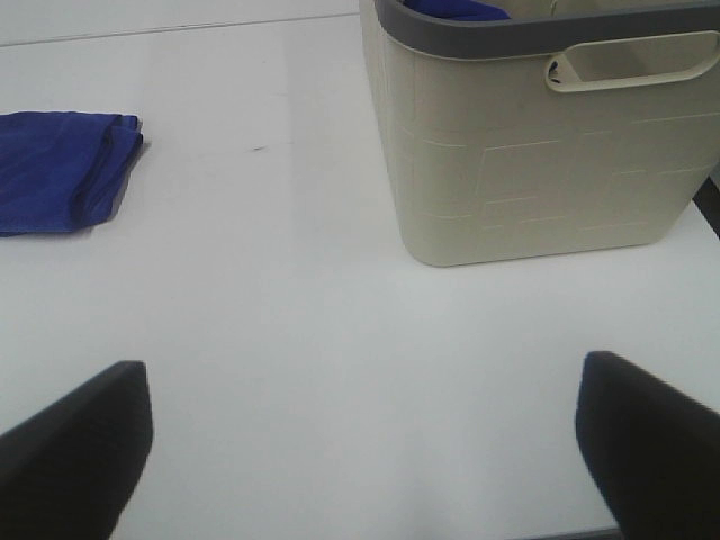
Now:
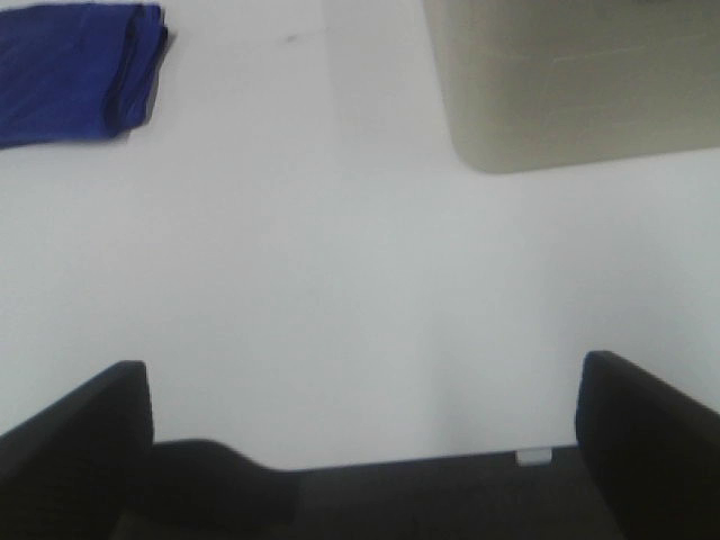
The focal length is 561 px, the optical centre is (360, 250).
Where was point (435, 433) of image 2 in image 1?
[386, 521]
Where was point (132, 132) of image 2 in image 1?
[96, 227]
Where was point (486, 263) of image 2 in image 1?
[436, 347]
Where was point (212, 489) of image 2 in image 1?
out of view
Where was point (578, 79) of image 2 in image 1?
[509, 170]
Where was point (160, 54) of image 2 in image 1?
[133, 158]
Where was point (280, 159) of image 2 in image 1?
[240, 250]
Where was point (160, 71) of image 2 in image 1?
[131, 173]
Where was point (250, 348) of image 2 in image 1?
[193, 432]
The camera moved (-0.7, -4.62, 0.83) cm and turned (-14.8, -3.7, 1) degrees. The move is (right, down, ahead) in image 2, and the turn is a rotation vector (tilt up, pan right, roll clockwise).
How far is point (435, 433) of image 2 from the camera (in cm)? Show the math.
Same point in image 1: (386, 521)
Lens distortion: small
Corrected for the turn = (386, 521) rotated by (14.8, 3.7, -1) degrees = (422, 359)
Shift in y = 359 - 433 = -74 px
Pixels from centre = 359 - 250 = 109 px
Depth = (focal length * move down - pixels from centre * move ahead) / shift = (561 * (-4.62) - 109 * 0.83) / (-74) = (-2591.82 - 90.47) / (-74) = -2682.29 / (-74) = 36.2 cm
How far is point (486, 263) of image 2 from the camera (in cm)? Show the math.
Same point in image 1: (436, 347)
Lens distortion: small
Corrected for the turn = (436, 347) rotated by (14.8, 3.7, -1) degrees = (473, 200)
Shift in y = 200 - 263 = -63 px
Pixels from centre = 200 - 250 = -50 px
Depth = (focal length * move down - pixels from centre * move ahead) / shift = (561 * (-4.62) - (-50) * 0.83) / (-63) = (-2591.82 - (-41.5)) / (-63) = -2550.32 / (-63) = 40.5 cm
